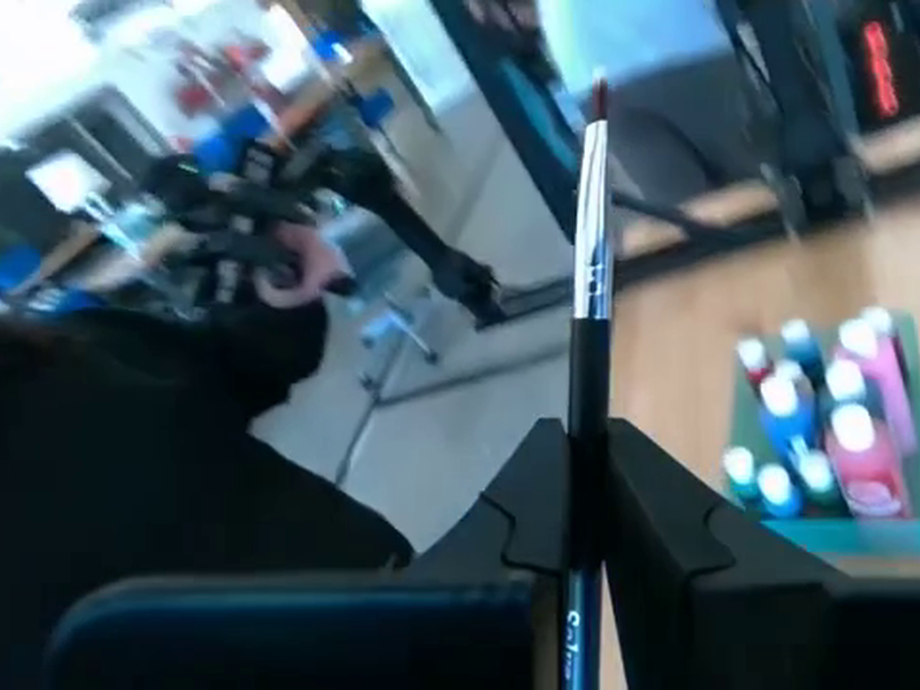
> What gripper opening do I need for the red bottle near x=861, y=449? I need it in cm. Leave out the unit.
4.7
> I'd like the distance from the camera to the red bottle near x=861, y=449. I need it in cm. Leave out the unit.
48.5
